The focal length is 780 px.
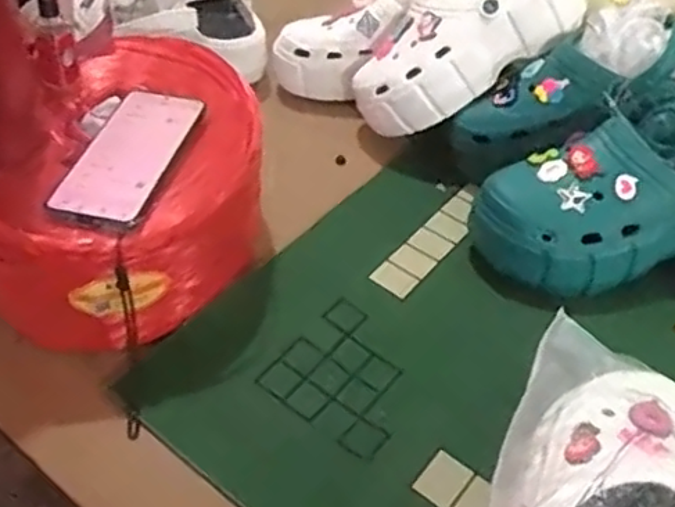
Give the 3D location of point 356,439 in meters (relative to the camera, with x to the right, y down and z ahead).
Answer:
(0.015, 0.143, 0.611)

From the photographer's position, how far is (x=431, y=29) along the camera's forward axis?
80.1cm

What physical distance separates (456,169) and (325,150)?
14.5 cm

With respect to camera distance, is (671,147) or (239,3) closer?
(671,147)

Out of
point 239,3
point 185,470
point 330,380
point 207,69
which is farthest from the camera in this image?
point 239,3

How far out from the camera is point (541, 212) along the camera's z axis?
0.695 m

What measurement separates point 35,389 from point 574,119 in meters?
0.543

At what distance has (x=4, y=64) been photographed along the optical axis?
2.133 feet

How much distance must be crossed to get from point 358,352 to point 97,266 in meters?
0.230

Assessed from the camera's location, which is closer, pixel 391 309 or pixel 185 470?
pixel 185 470

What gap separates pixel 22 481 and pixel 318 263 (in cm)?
80.1

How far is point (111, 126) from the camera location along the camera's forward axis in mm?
642

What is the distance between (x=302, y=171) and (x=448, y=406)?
31.9 cm

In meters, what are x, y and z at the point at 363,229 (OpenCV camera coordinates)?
(0.026, -0.024, 0.779)

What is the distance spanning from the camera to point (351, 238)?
2.524ft

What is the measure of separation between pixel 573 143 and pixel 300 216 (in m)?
0.274

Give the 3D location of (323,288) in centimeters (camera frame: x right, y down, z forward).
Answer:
(-1.3, 3.2, 71.6)

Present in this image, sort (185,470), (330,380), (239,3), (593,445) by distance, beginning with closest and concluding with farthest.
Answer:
(593,445)
(185,470)
(330,380)
(239,3)

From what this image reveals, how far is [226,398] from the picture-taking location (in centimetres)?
63.2

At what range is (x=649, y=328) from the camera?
2.296 ft

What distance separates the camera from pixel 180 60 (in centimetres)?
74.9

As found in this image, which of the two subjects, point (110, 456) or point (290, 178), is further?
point (290, 178)

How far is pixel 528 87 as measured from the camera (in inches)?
30.66
